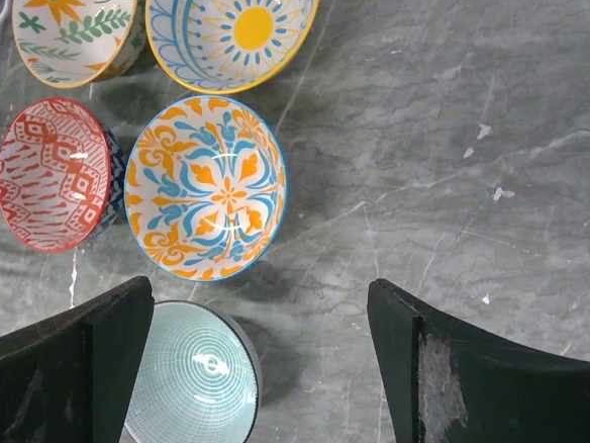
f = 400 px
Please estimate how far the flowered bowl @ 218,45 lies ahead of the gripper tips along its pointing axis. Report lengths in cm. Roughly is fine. 22 cm
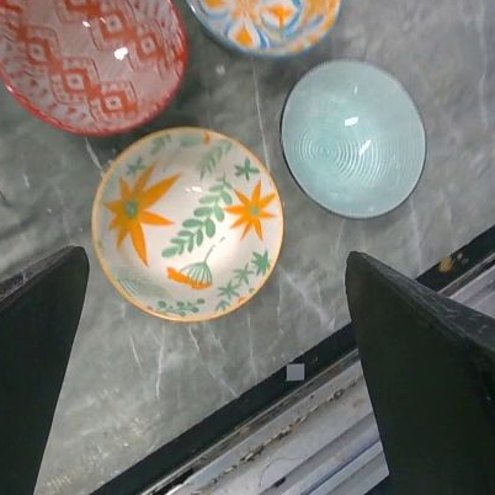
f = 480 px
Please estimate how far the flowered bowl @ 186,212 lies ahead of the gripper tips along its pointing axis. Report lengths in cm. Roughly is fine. 14 cm
